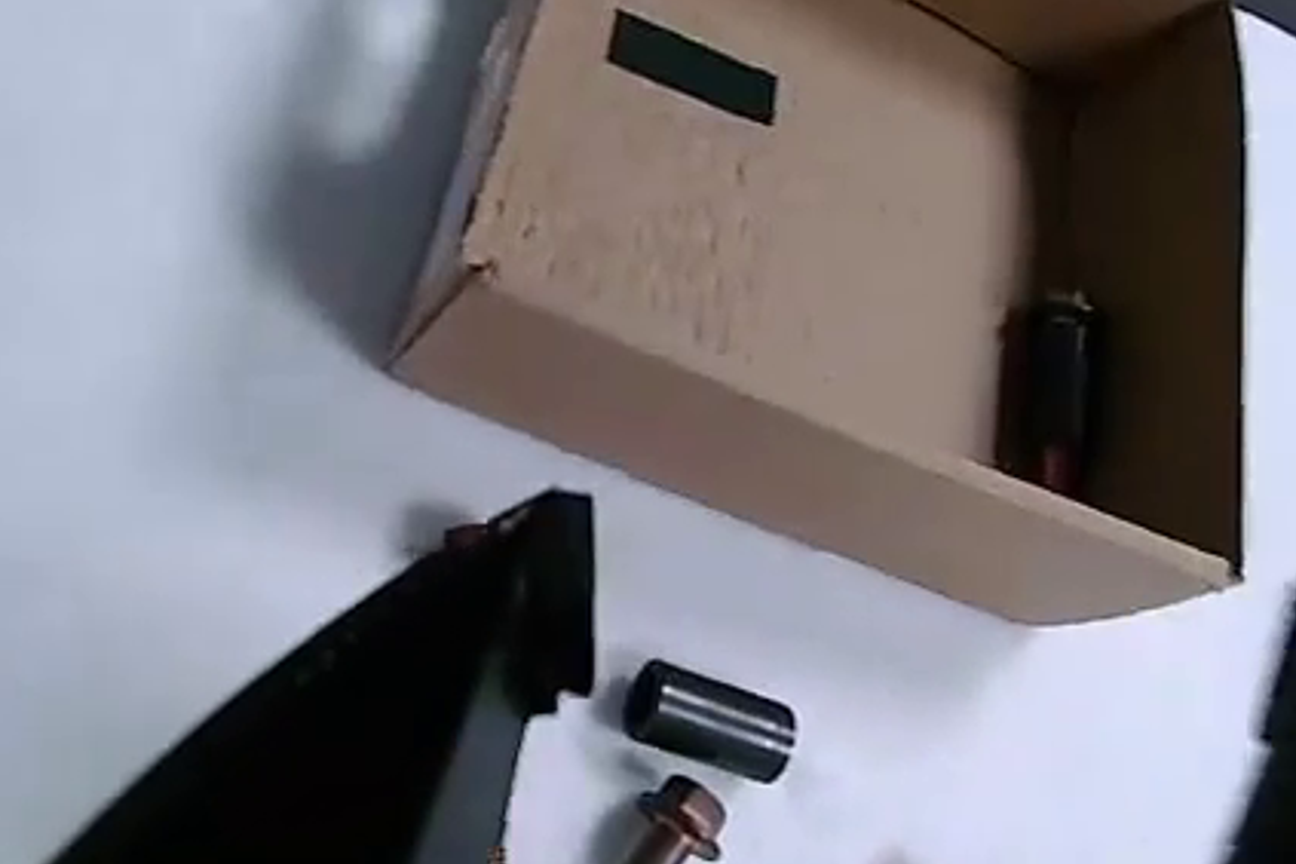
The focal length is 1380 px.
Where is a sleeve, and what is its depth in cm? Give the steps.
Position in the image: (712, 721)
Edge pixels: (629, 694), (792, 749)
Apparent span = √((792 − 629)² + (749 − 694)²) = 172 px
Actual span ≈ 3.7 cm
Depth = focal length × actual span / apparent span = 1380 × 3.7 / 172 = 29.7 cm
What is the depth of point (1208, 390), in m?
0.344
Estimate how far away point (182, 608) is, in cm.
27.0
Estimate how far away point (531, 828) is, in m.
0.284
